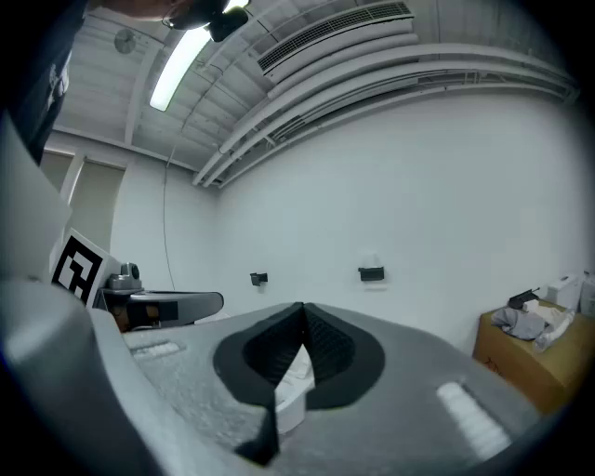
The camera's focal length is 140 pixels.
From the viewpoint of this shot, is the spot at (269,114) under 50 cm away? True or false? False
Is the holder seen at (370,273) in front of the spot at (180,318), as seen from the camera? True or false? False
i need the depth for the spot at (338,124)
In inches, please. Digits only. 47.6
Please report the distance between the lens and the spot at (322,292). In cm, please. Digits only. 113.0
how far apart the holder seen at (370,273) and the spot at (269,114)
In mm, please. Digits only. 1667
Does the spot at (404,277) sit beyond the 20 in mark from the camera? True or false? True
